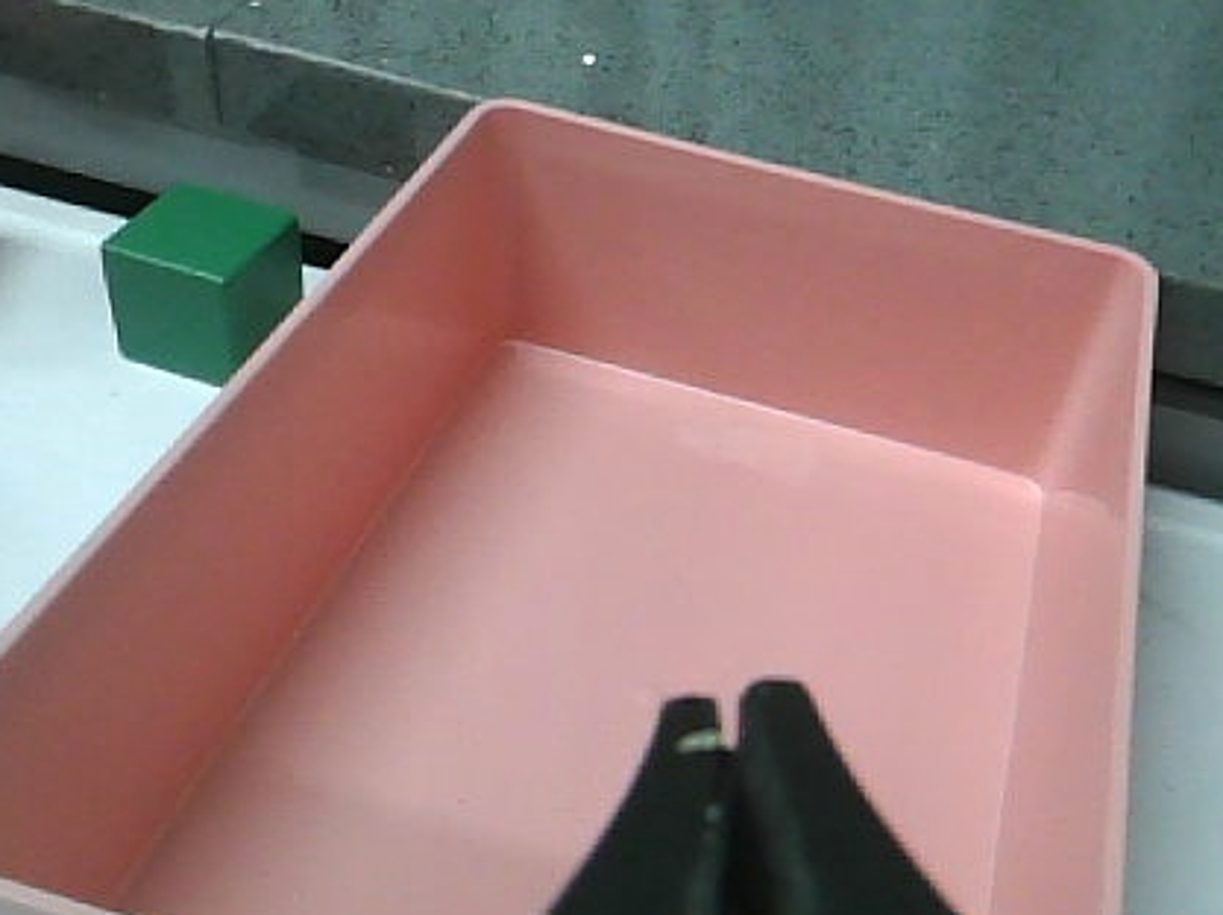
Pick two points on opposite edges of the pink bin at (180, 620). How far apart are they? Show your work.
Physical size ≈ 25.4 cm
Edges: (30, 605), (1134, 663)
Apparent size = √((1134 - 30)² + (663 - 605)²) = 1106 px
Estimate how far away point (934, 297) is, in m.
0.502
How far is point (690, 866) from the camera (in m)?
0.085
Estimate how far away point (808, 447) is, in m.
0.535
